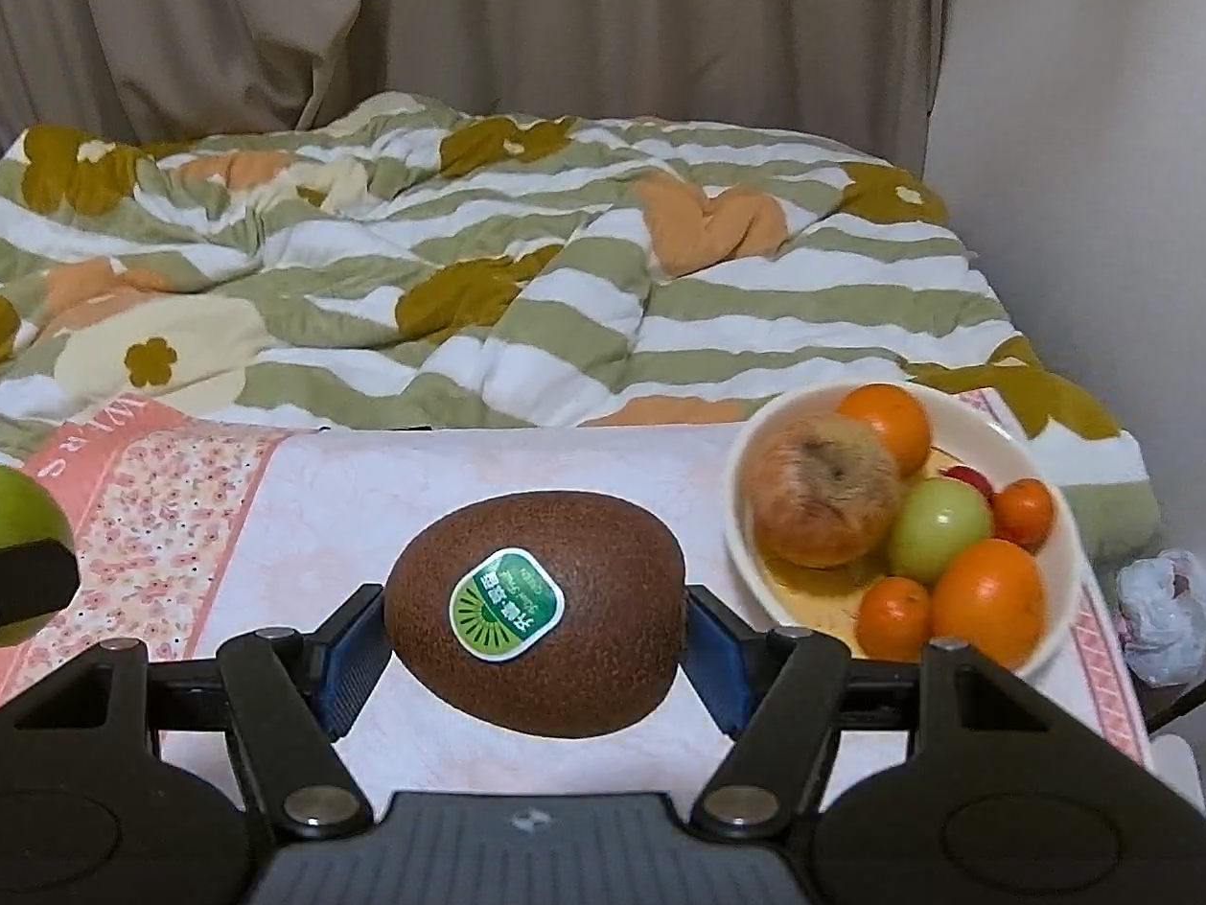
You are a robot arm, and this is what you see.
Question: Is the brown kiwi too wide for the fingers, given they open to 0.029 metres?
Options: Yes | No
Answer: Yes

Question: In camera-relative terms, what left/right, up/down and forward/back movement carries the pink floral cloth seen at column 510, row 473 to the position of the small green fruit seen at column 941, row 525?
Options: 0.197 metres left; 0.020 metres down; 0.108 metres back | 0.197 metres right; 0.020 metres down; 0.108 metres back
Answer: 0.197 metres right; 0.020 metres down; 0.108 metres back

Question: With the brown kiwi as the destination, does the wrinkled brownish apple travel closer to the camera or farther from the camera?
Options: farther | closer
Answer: closer

